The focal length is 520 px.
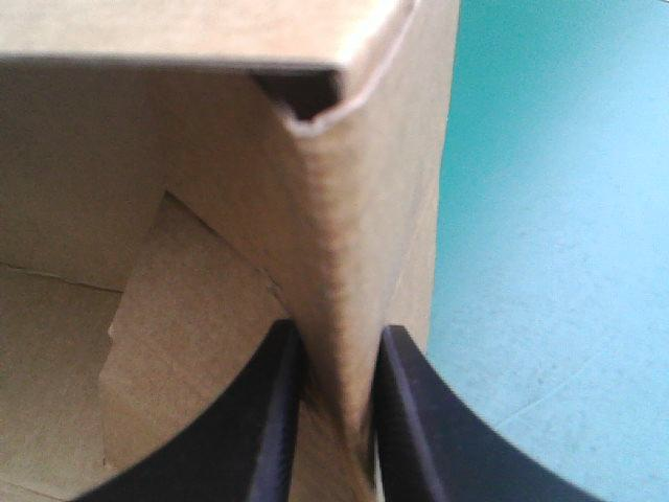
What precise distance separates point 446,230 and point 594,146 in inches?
4.08

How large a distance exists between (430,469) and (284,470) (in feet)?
0.11

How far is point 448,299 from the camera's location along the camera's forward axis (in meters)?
0.26

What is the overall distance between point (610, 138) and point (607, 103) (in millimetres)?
31

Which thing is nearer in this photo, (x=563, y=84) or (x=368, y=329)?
(x=368, y=329)

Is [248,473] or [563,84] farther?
[563,84]

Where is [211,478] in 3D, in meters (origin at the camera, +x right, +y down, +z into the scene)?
(-0.015, 0.031, 0.063)

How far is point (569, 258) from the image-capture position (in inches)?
10.38

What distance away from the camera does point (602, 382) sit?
22.8 cm

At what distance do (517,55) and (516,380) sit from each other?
23.1 cm

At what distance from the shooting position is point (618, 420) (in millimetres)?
218

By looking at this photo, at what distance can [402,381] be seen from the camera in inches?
3.63

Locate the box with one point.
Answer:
[402,209]

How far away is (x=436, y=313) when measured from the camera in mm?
258

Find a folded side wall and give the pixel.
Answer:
(335,241)

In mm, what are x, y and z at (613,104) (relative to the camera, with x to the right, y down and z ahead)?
(173, -76, 322)

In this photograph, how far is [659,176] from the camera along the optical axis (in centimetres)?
28.5

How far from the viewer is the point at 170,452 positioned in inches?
2.77
